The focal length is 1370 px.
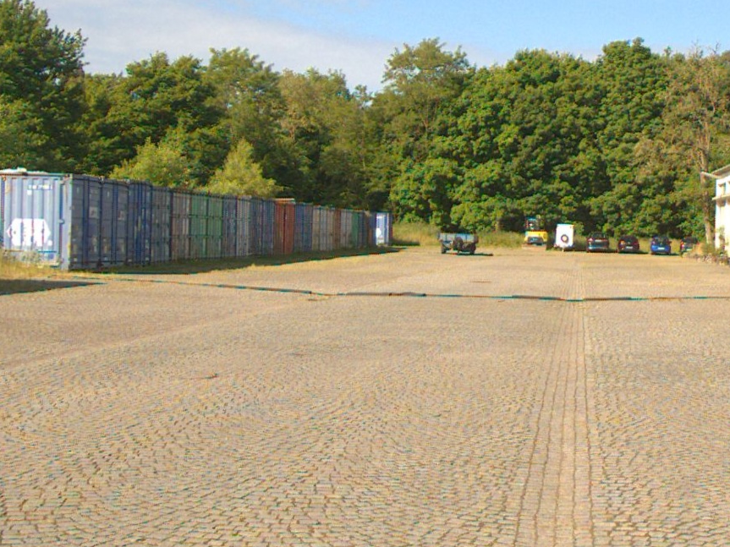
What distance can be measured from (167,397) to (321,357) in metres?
4.14

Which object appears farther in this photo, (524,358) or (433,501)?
(524,358)

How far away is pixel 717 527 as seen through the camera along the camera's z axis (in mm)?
7059

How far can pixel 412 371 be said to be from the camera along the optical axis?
48.1 ft

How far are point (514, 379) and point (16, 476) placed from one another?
23.6 feet

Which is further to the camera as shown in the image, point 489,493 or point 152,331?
point 152,331

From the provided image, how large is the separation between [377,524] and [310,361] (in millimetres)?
8264

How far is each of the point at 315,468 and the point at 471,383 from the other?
5.26 m

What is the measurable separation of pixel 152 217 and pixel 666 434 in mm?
36885

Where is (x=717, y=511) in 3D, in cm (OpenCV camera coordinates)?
(195, 126, 746)

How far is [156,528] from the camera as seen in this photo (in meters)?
6.82

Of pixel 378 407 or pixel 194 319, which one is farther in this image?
pixel 194 319

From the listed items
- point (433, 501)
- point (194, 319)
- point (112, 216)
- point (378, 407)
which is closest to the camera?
point (433, 501)

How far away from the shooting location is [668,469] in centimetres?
884

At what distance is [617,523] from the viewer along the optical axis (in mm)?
7264

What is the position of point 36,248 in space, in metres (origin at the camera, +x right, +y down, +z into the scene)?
(-8.88, -0.64, 38.22)

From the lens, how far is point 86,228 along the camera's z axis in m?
39.4

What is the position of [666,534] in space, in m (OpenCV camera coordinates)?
(1.53, 1.27, 6.90)

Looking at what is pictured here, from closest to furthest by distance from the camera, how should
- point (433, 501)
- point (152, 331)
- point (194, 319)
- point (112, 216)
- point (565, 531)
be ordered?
point (565, 531) → point (433, 501) → point (152, 331) → point (194, 319) → point (112, 216)

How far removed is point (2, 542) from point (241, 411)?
187 inches

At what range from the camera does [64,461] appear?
28.4 ft

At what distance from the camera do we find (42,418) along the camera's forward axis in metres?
10.6

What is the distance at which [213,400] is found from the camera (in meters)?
11.8
